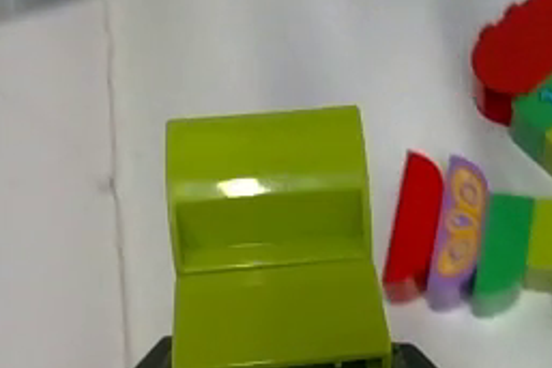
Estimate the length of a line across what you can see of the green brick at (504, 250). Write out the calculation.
True size ≈ 5.0 cm
Edges: (493, 313), (514, 196)
Size in the image = √((514 − 493)² + (313 − 196)²) = 119 px
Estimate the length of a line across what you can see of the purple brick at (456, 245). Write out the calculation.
True size ≈ 6.3 cm
Edges: (446, 308), (471, 164)
Size in the image = √((471 − 446)² + (308 − 164)²) = 146 px
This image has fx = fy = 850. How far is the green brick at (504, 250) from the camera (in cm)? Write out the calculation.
Distance = focal length × true size / size in the image = 850 × 5.0 / 119 = 35.7 cm
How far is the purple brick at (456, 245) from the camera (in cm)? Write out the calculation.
Distance = focal length × true size / size in the image = 850 × 6.3 / 146 = 36.7 cm
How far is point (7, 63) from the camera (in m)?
0.481
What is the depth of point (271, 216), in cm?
13.3
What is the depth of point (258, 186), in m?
0.131
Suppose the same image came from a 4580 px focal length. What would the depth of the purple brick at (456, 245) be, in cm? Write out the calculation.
Distance = focal length × true size / size in the image = 4580 × 6.3 / 146 = 197.6 cm
